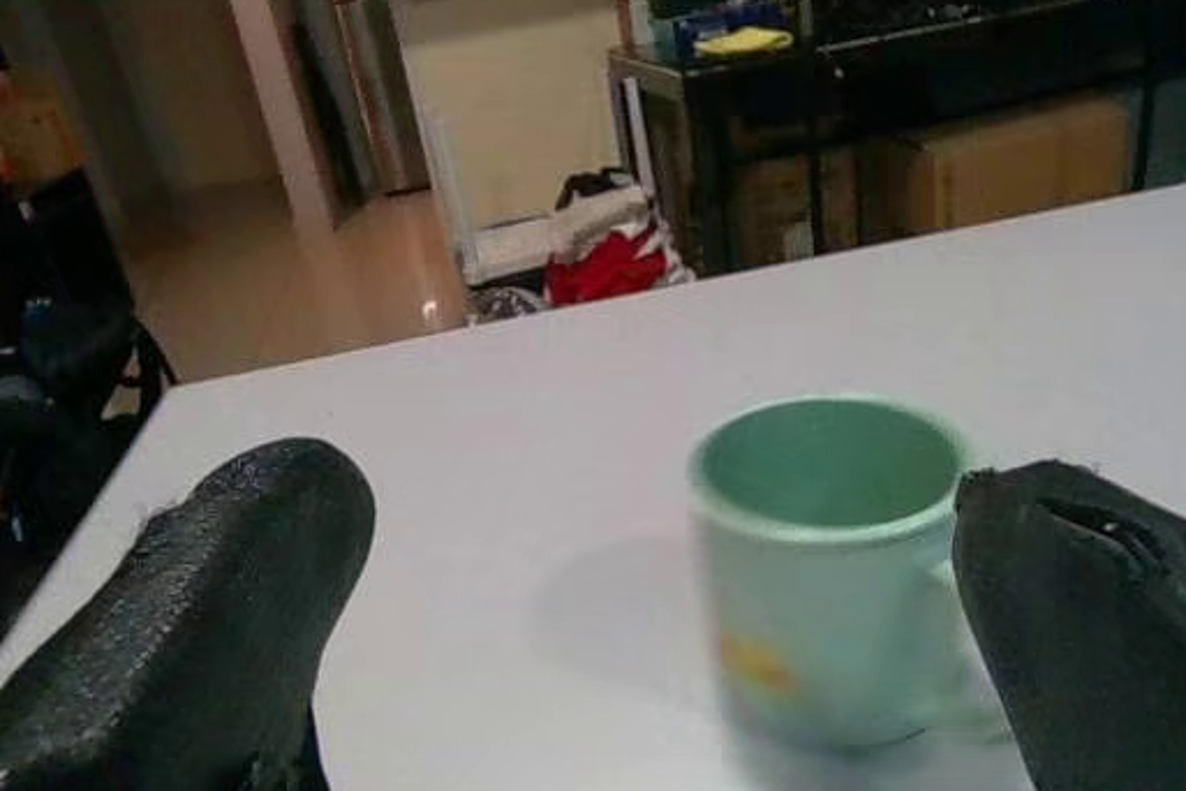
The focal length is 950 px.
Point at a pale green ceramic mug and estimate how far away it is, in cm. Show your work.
Pixel: (821, 498)
Edges: (819, 399), (865, 745)
Size in the image = sqrt((865 - 819)^2 + (745 - 399)^2) = 349 px
True size: about 10.9 cm
Depth = focal length * true size / size in the image = 950 * 10.9 / 349 = 29.7 cm
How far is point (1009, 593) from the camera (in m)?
0.090
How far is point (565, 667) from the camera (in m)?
0.336
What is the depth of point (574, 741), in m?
0.305
